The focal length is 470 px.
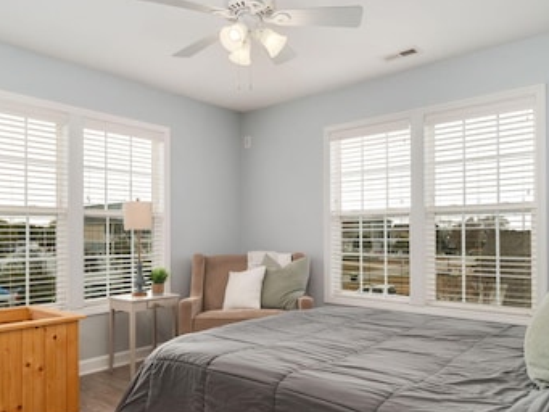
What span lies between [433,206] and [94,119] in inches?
121

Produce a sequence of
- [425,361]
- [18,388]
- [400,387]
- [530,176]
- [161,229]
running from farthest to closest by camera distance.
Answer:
[161,229] > [530,176] > [18,388] > [425,361] > [400,387]

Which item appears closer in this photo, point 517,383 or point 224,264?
point 517,383

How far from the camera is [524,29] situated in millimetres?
3437

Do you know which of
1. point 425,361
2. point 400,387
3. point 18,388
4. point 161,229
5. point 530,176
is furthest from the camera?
point 161,229

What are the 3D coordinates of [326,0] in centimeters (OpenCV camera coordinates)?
(32, -126, 297)

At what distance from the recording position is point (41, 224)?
3.77 metres

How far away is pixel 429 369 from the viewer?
5.78 feet

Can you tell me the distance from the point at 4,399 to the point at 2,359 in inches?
9.6

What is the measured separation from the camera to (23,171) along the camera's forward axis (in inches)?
145

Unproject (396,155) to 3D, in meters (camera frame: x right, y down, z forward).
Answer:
(1.12, -0.45, 4.31)

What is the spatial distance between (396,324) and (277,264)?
6.73 feet

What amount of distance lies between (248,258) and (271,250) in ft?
1.27

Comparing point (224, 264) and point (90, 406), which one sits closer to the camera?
point (90, 406)

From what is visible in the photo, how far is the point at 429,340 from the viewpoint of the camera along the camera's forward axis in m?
2.27

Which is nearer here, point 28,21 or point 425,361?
point 425,361

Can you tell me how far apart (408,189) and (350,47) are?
134 centimetres

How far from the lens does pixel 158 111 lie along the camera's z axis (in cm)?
469

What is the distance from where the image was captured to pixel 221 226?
5271 millimetres

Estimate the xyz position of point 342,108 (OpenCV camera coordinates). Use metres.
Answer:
(0.67, -0.95, 4.69)

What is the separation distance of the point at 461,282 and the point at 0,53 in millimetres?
4045

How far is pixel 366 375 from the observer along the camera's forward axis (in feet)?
5.47

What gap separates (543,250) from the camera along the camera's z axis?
3454mm
